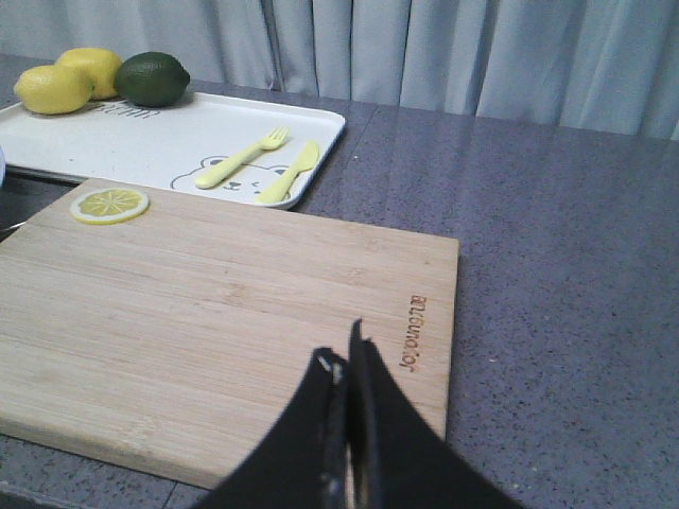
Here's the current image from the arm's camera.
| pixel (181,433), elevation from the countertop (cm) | 1.5 |
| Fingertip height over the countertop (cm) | 14.6 |
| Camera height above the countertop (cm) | 23.6 |
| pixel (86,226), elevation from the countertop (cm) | 1.6 |
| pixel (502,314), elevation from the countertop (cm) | 0.0 |
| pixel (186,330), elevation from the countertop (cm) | 1.6 |
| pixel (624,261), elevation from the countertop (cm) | 0.0 |
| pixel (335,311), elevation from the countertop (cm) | 1.7 |
